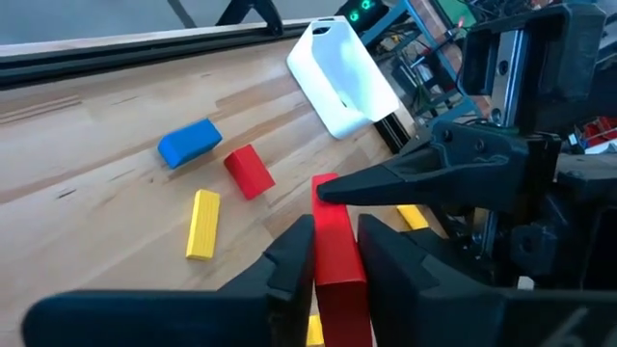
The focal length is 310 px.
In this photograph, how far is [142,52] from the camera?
1.194ft

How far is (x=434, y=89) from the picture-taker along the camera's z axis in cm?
238.5

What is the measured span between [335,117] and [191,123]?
246 mm

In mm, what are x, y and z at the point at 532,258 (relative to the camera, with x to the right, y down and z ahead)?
(100, 37, 140)

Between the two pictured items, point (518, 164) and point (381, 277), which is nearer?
point (381, 277)

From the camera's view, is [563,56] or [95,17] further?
[95,17]

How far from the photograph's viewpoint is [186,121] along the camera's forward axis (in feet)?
1.26

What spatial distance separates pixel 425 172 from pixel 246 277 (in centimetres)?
12.5

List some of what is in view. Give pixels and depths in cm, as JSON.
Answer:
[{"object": "red block", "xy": [336, 265], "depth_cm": 9.6}]

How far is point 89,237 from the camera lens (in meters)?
0.27

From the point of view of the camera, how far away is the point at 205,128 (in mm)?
362

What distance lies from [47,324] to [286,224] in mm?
388

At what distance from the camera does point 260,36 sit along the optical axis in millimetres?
525

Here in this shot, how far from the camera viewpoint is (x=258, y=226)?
391mm

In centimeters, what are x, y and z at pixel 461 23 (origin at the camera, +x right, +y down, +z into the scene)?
(77.5, -78.7, 159.1)

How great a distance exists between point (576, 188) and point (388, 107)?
463 mm

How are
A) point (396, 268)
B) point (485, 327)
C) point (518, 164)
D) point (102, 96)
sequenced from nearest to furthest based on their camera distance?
1. point (485, 327)
2. point (396, 268)
3. point (518, 164)
4. point (102, 96)

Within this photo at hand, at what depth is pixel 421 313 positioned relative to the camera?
0.208ft
